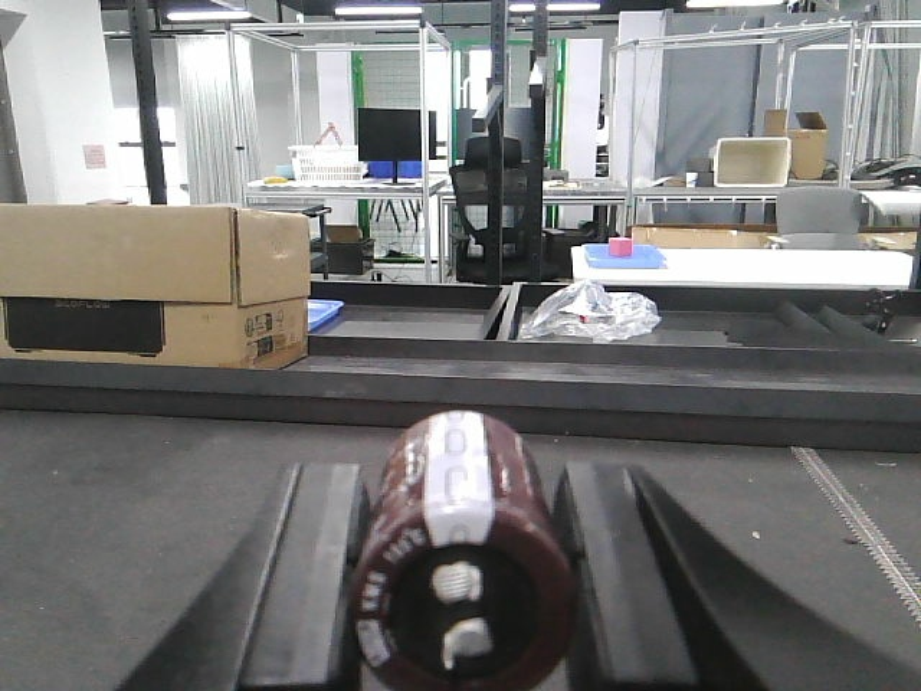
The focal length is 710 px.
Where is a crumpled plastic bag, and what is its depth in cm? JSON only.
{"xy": [590, 311], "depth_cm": 152.0}
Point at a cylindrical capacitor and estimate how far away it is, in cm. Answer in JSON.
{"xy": [464, 577], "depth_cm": 8.8}
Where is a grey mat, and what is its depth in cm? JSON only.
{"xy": [146, 520], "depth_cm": 73.5}
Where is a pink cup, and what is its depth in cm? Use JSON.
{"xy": [619, 249], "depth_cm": 209.5}
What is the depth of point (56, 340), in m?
0.999
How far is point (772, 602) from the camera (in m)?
0.076
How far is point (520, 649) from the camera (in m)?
0.088
